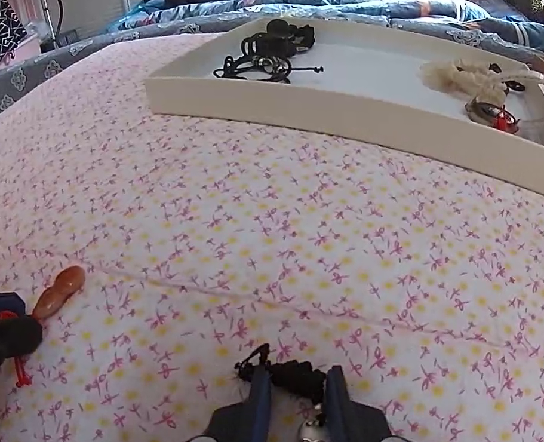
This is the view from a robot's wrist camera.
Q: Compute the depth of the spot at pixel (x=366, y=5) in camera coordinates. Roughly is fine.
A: Around 1.18 m.
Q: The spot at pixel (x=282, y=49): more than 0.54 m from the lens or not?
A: No.
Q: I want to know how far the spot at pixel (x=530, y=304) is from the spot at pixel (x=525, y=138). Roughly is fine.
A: Around 0.18 m.
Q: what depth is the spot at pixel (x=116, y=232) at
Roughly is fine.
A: Around 0.19 m.
